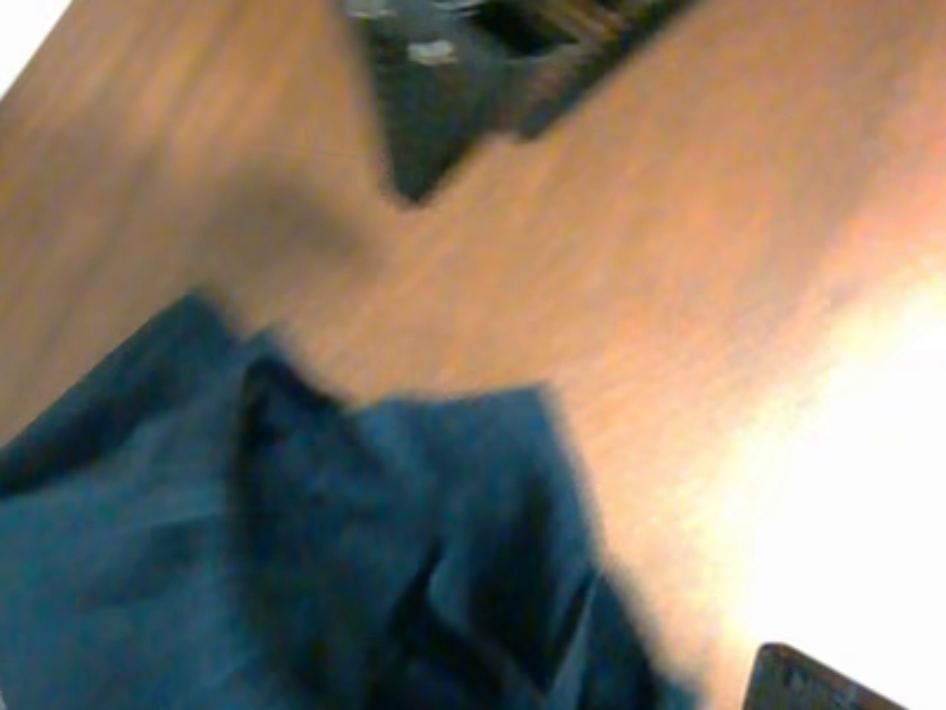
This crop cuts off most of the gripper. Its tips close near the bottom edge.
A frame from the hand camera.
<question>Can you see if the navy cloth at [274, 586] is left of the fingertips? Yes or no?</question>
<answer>yes</answer>
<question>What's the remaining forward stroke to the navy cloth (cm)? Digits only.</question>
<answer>16.9</answer>
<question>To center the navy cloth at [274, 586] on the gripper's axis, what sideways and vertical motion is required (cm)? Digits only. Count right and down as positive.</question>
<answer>[-4.1, 11.8]</answer>
